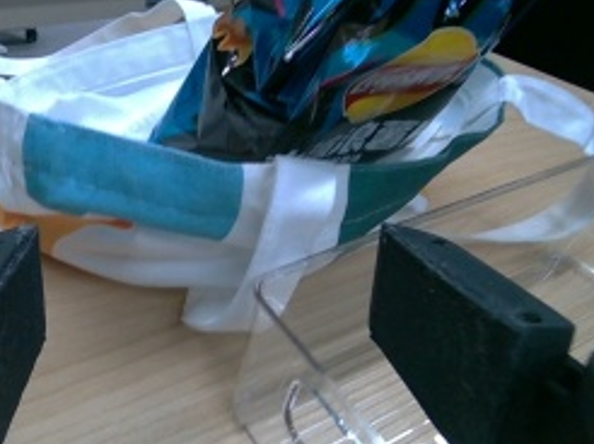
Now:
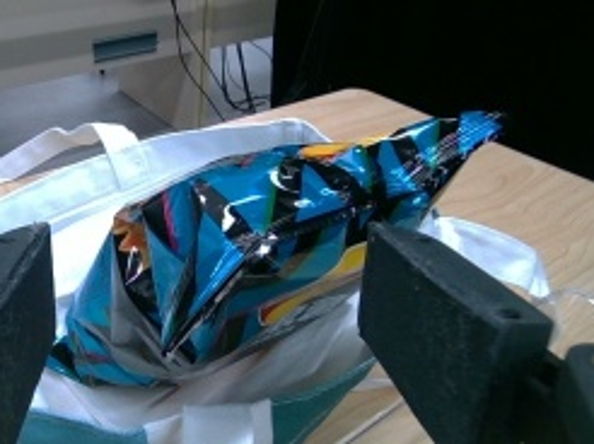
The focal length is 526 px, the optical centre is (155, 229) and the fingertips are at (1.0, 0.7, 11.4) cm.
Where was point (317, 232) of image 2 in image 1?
out of view
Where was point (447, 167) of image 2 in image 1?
out of view
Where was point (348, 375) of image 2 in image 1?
[424, 163]
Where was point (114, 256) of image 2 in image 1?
[211, 61]
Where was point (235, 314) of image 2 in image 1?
[328, 79]
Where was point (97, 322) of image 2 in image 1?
[185, 128]
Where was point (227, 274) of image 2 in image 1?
out of view
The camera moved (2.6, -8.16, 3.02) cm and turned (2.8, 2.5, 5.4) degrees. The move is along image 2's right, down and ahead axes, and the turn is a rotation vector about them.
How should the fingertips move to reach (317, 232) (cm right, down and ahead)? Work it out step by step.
Match in image 1: out of view, so can't triangulate
Depth by eye: about 16.7 cm
Right of the camera = (x - centre x) * depth / focal length = (317 - 155) * 16.7 / 526 = 5.1 cm
Down from the camera = (y - centre y) * depth / focal length = (232 - 229) * 16.7 / 526 = 0.1 cm
From the fingertips = (right, down, depth) - fingertips = (5.1, 0.1, 16.7) - (1.0, 0.7, 11.4) = (4.1, -0.6, 5.3) cm
If I closed now, would that point be between the fingertips? no
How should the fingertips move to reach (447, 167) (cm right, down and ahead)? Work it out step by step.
Match in image 1: out of view, so can't triangulate
Depth by eye: about 19.1 cm
Right of the camera = (x - centre x) * depth / focal length = (447 - 155) * 19.1 / 526 = 10.6 cm
Down from the camera = (y - centre y) * depth / focal length = (167 - 229) * 19.1 / 526 = -2.3 cm
From the fingertips = (right, down, depth) - fingertips = (10.6, -2.3, 19.1) - (1.0, 0.7, 11.4) = (9.6, -3.0, 7.7) cm
If I closed now, would that point be between the fingertips? no
